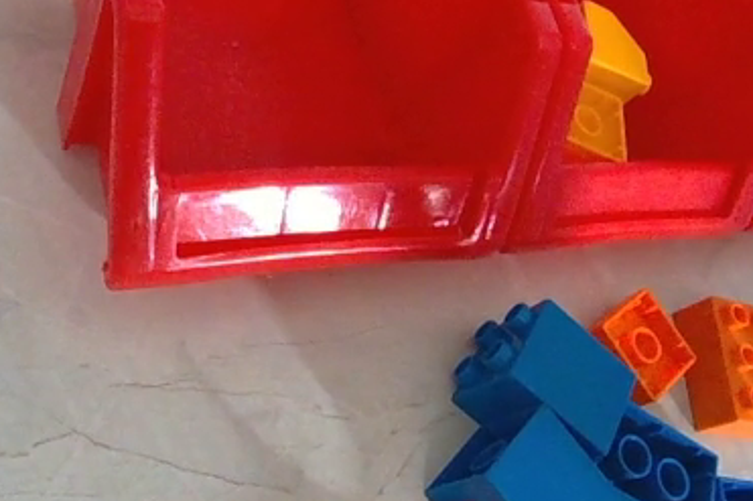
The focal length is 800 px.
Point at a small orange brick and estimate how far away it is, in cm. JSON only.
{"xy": [636, 331], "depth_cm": 28.1}
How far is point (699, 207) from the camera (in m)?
0.289
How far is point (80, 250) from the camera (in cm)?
21.7
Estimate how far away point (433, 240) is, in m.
0.229
